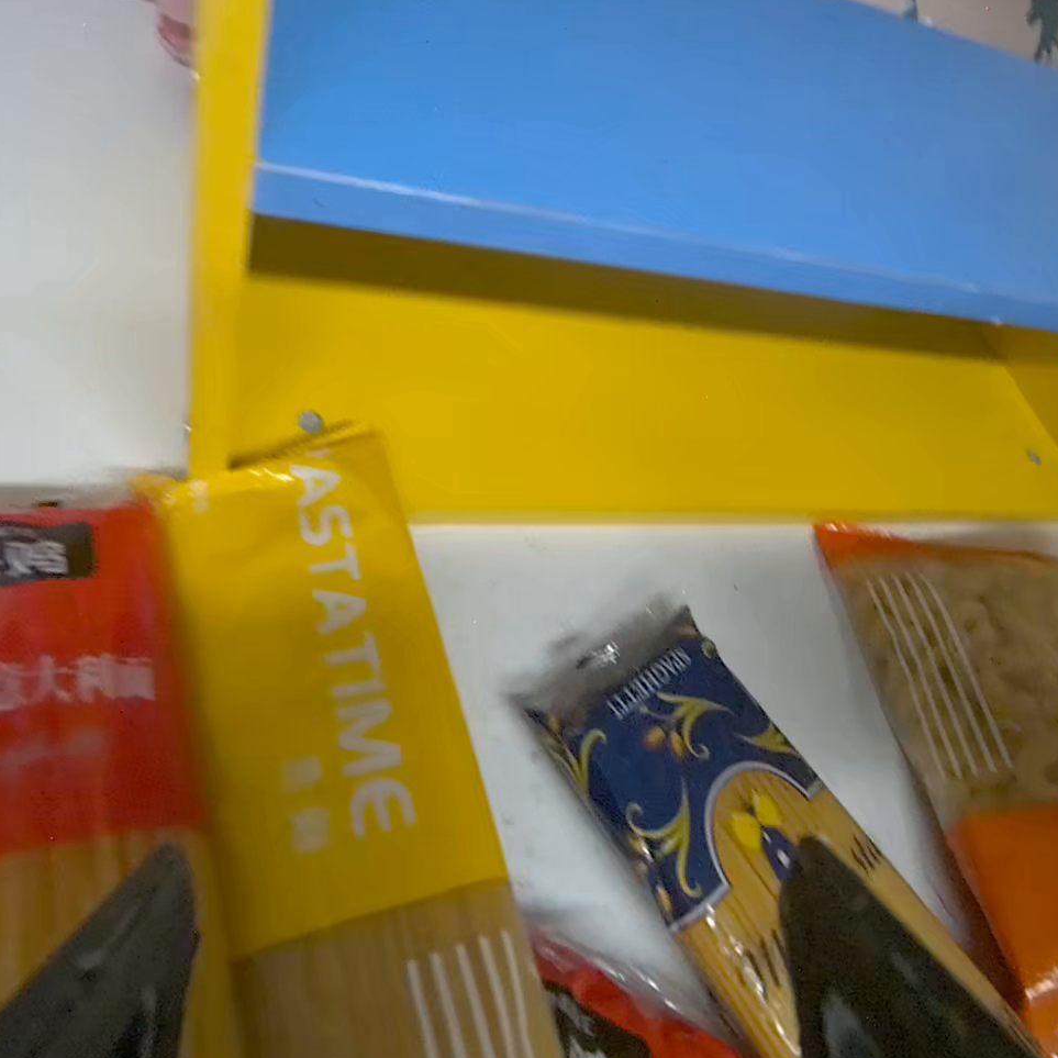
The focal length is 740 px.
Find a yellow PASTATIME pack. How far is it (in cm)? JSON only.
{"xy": [345, 777], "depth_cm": 18.6}
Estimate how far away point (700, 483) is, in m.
0.342
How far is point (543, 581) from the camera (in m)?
0.299
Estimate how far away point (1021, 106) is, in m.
0.363
